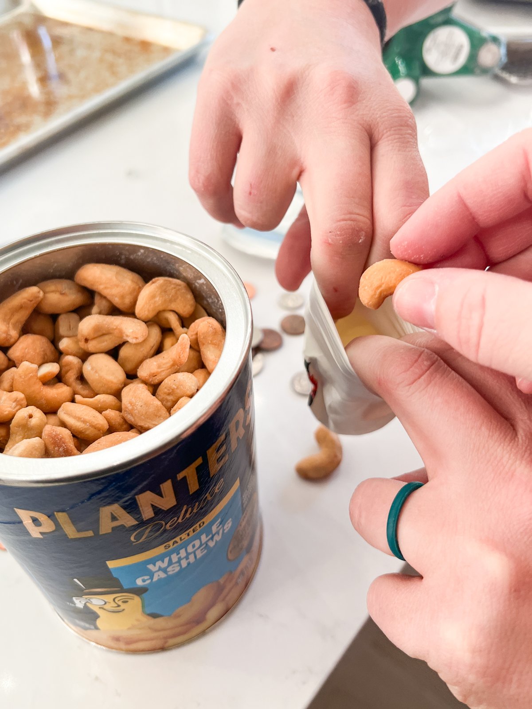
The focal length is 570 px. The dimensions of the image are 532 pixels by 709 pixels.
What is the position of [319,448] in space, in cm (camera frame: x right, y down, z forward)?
(5, 9, 52)

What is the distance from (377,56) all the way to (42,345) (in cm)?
35

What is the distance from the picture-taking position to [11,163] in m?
0.82

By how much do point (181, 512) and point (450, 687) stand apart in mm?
188

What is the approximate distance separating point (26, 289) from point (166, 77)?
0.79 metres

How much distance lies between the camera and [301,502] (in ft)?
1.61

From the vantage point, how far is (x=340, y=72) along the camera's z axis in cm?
42

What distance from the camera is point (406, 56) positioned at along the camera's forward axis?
855mm

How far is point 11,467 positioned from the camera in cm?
26

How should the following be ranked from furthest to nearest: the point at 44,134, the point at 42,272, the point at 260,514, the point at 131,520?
the point at 44,134, the point at 260,514, the point at 42,272, the point at 131,520

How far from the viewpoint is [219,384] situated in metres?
0.29

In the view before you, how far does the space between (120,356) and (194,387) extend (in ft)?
0.23

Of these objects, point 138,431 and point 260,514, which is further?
point 260,514

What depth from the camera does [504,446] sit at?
12.1 inches

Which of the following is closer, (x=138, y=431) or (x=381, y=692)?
(x=138, y=431)

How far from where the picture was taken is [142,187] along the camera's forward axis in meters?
0.80

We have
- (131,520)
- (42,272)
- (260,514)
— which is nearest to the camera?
(131,520)

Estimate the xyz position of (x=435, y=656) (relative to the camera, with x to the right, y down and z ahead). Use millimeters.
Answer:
(95, 169, 316)

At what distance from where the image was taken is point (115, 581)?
0.33 m

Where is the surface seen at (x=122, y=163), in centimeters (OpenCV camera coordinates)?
(-21, -28, 84)

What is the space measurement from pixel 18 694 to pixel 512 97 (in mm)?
1040

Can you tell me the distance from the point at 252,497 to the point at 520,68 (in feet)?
3.12

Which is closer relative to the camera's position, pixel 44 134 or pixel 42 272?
pixel 42 272
